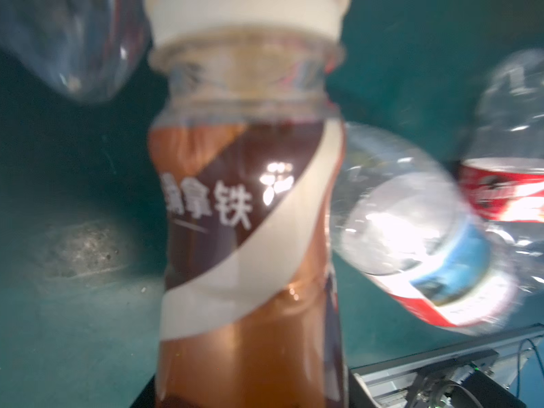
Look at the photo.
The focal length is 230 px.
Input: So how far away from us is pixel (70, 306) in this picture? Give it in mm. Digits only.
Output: 98
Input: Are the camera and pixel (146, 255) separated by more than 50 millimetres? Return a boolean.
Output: true
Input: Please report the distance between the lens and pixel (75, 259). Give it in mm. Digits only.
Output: 94
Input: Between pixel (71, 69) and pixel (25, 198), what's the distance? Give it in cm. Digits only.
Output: 5.0
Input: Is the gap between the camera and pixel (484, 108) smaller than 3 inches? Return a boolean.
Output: false
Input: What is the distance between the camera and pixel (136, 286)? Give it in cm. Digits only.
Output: 11.0
